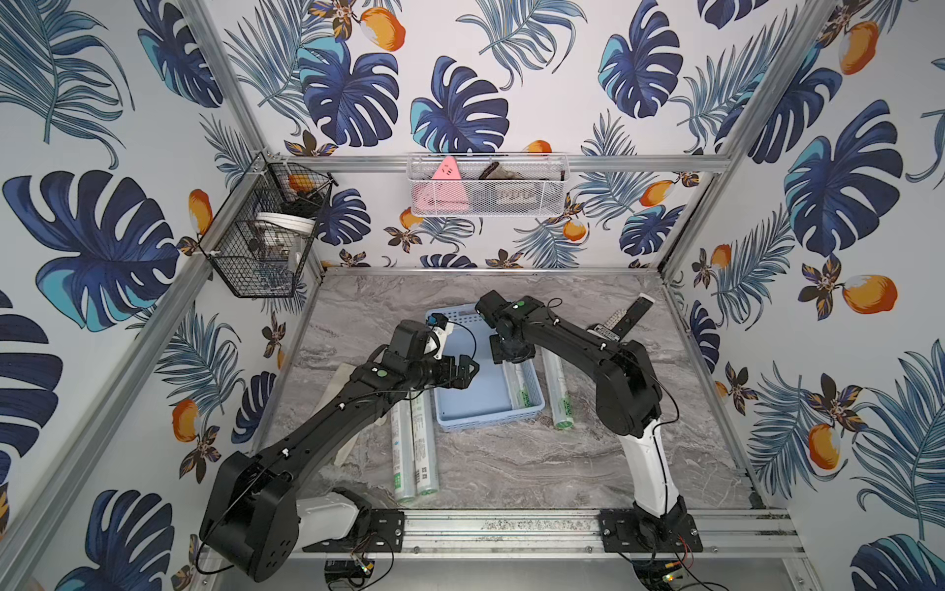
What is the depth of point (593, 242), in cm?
120.3
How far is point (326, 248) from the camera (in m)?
1.211
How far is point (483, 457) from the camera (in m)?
0.859
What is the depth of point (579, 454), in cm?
86.5
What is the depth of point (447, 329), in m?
0.756
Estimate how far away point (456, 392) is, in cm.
94.0
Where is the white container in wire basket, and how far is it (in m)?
(292, 239), 0.818 m
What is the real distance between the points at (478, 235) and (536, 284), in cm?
24.8
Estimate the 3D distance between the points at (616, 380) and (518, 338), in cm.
22.0
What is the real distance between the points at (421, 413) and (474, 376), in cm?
19.3
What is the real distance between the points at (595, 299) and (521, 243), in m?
0.299
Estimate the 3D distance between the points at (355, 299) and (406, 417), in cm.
46.2
